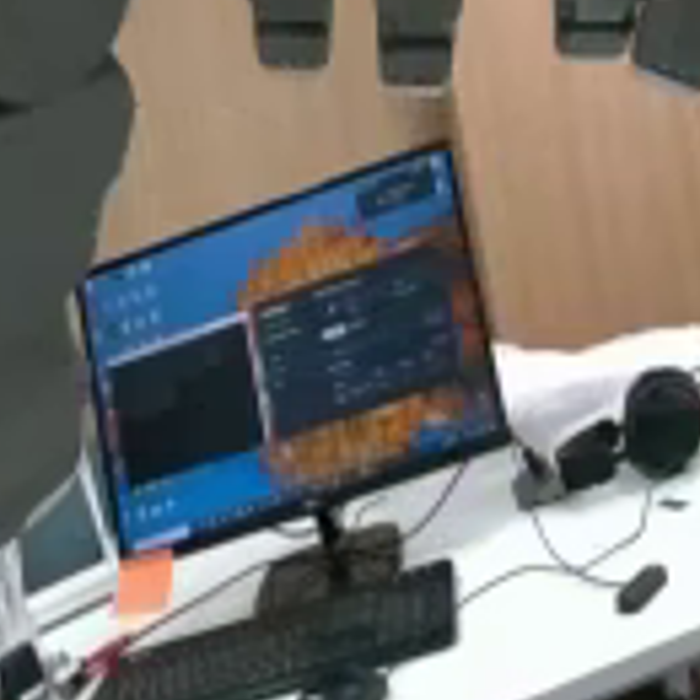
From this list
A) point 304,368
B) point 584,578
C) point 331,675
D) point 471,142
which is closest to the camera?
point 331,675

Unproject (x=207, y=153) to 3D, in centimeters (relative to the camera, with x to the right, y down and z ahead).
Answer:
(-51.9, -54.3, 271.2)

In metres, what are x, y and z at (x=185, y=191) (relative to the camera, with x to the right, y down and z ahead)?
(-0.597, -0.438, 2.713)

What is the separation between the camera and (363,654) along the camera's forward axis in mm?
772

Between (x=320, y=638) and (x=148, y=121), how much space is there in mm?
2171

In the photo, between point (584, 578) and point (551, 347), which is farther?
point (551, 347)

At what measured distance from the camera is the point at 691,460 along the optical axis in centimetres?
96.8

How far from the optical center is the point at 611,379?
1057 mm

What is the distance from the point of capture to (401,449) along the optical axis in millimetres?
987

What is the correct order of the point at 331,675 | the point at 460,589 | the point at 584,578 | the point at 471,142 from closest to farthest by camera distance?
the point at 331,675 → the point at 584,578 → the point at 460,589 → the point at 471,142

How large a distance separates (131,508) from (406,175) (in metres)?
0.510

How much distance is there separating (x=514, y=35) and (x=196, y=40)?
3.751 feet

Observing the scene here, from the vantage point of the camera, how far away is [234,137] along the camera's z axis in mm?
2717

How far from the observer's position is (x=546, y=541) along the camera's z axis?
83.6 centimetres

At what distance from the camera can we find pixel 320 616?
2.870 feet

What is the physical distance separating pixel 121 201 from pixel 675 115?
2.010m

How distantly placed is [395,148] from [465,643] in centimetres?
213.8

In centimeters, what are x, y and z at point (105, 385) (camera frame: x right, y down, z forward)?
(-33.9, 3.6, 104.1)

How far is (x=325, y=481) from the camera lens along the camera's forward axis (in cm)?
99.8

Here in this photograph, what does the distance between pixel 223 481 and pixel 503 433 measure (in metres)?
0.380

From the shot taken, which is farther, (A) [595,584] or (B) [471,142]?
(B) [471,142]

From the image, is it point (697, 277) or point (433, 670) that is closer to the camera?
point (433, 670)

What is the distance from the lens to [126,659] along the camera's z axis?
955 mm
